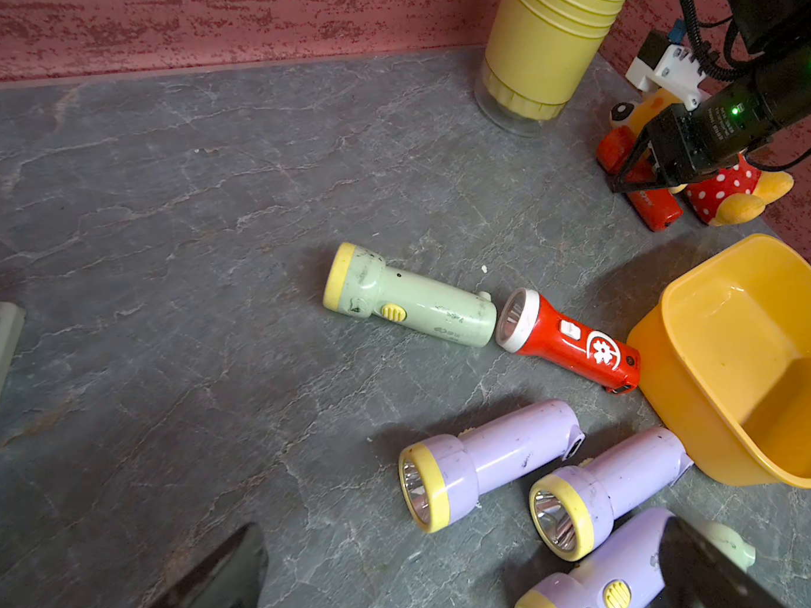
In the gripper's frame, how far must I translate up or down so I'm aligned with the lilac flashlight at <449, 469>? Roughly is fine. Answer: You'd move 3 inches down.
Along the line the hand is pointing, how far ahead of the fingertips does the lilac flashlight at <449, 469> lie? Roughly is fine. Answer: 4 inches along the approach axis.
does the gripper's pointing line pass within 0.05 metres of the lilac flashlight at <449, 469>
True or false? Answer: False.
